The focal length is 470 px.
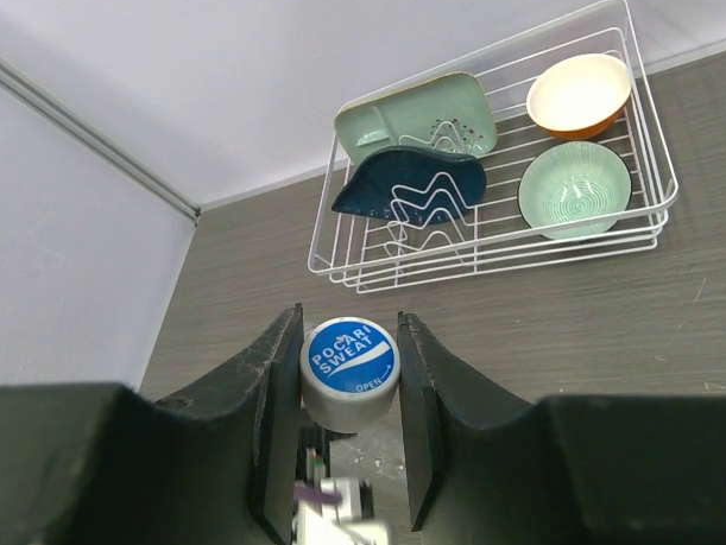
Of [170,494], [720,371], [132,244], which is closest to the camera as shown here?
[170,494]

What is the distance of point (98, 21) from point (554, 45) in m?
0.65

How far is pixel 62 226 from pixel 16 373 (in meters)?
0.26

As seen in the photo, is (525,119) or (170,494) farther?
(525,119)

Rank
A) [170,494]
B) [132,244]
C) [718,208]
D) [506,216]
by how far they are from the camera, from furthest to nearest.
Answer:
[132,244]
[506,216]
[718,208]
[170,494]

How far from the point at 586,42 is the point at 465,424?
0.67 metres

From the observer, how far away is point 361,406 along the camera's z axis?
12.3cm

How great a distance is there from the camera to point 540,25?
0.59 metres

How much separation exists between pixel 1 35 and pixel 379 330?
91.0 cm

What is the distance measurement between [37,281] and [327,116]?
57.1 centimetres

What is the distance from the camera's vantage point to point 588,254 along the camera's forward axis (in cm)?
52.7

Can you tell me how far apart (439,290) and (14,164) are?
0.74m

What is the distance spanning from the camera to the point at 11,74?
2.549 ft

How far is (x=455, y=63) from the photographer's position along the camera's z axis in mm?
654

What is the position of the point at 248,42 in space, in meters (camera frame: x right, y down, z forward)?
(-0.168, -0.339, 0.676)

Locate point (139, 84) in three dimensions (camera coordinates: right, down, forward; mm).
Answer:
(-377, -317, 775)

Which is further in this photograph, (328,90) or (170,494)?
(328,90)

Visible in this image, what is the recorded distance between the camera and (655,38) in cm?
58.8

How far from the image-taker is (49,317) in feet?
2.61

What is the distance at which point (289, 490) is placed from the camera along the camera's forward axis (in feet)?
0.38

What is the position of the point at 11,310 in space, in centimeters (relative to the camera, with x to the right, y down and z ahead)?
(-57.3, 6.2, 74.8)

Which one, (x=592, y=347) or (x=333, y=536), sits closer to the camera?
(x=333, y=536)

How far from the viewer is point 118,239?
3.029 feet
